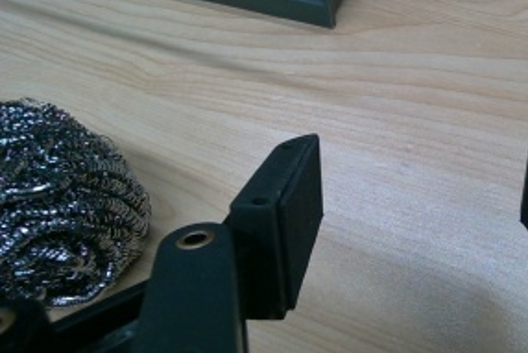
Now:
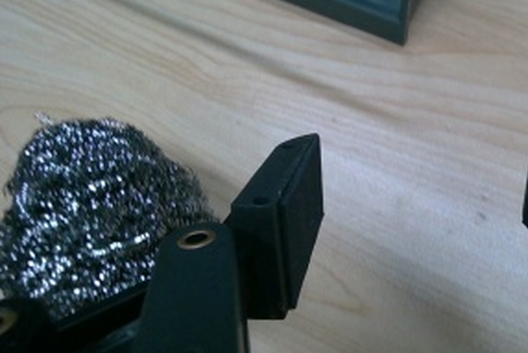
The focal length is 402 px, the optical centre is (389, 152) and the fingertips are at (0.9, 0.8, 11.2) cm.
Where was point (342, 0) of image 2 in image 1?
out of view
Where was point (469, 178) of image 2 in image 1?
[394, 133]
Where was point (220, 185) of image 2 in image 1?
[155, 166]
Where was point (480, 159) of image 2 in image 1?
[404, 116]
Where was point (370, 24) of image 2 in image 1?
[300, 13]
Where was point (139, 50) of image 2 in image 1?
[86, 60]
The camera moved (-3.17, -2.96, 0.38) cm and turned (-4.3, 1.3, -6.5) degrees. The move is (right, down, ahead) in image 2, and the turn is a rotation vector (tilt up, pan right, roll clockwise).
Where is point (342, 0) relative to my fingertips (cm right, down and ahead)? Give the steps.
In image 1: out of view, so can't triangulate
Depth ≈ 18.8 cm
Right of the camera = (x - centre x) · depth / focal length = (342 - 389) · 18.8 / 402 = -2.2 cm
Down from the camera = (y - centre y) · depth / focal length = (0 - 152) · 18.8 / 402 = -7.1 cm
Offset = (right, down, depth) - fingertips = (-2.2, -7.1, 18.8) - (0.9, 0.8, 11.2) = (-3.1, -7.9, 7.6) cm
Between the fingers? no
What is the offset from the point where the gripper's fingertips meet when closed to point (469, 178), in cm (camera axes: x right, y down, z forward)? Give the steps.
In image 1: (394, 133)
Lens distortion: small
Without the rotation = (394, 133) rotated by (4.3, -1.3, 6.5) degrees = (389, 103)
Disparity in x = 389 - 469 = -80 px
Pixels from centre = 389 - 389 = 0 px
Depth = (focal length · move right - pixels from centre · move ahead) / disparity = (402 · (-3.17) - 0 · 0.38) / (-80) = (-1274.34 - 0) / (-80) = -1274.34 / (-80) = 15.9 cm
Right of the camera = (x - centre x) · depth / focal length = (469 - 389) · 15.9 / 402 = 3.2 cm
Down from the camera = (y - centre y) · depth / focal length = (178 - 152) · 15.9 / 402 = 1.0 cm
Offset = (right, down, depth) - fingertips = (3.2, 1.0, 15.9) - (0.9, 0.8, 11.2) = (2.3, 0.2, 4.7) cm
Between the fingers? no
